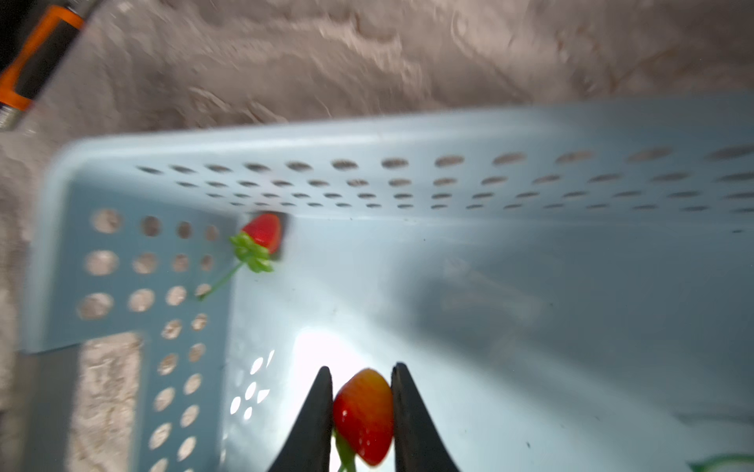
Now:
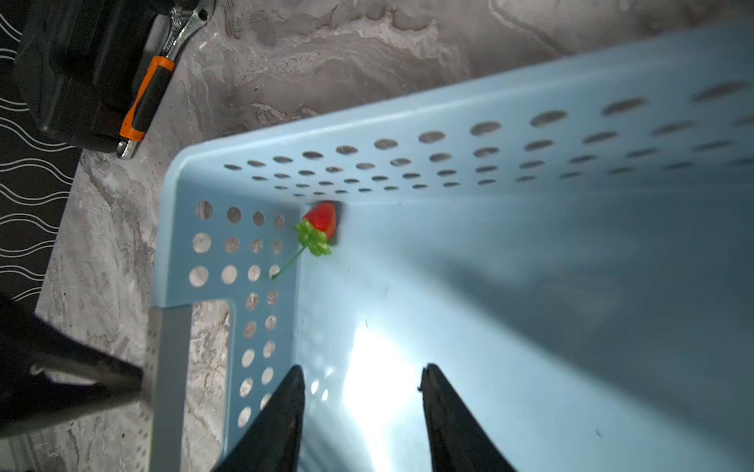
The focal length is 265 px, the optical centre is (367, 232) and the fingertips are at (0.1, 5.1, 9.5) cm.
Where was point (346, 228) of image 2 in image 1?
[292, 242]
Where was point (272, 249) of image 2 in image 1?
[201, 265]
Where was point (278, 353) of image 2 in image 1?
[205, 387]
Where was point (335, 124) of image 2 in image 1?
[286, 138]
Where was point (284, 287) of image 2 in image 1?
[214, 309]
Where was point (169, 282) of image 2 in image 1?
[46, 318]
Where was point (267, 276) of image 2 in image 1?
[193, 298]
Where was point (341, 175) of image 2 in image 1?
[289, 189]
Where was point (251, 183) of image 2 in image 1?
[175, 188]
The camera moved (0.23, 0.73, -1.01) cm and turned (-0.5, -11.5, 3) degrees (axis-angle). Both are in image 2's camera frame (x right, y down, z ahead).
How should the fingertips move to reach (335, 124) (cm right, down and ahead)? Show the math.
Same point in image 1: (286, 138)
Lens distortion: small, but non-square pixels can throw off triangulation
Depth by eye: about 8.2 cm
Right of the camera: about -1.0 cm
Down from the camera: about -3.1 cm
From the fingertips = (right, down, depth) - fingertips = (-1.0, -3.1, 8.2) - (0.1, 5.1, 9.5) = (-1.1, -8.2, -1.3) cm
Would closing now pinch that exact spot? no
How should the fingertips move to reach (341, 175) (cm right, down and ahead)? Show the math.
Same point in image 1: (289, 189)
Lens distortion: small, but non-square pixels can throw off triangulation
Depth by eye: about 11.9 cm
Right of the camera: about -1.2 cm
Down from the camera: about -2.4 cm
From the fingertips = (right, down, depth) - fingertips = (-1.2, -2.4, 11.9) - (0.1, 5.1, 9.5) = (-1.3, -7.5, 2.4) cm
Would closing now pinch that exact spot? no
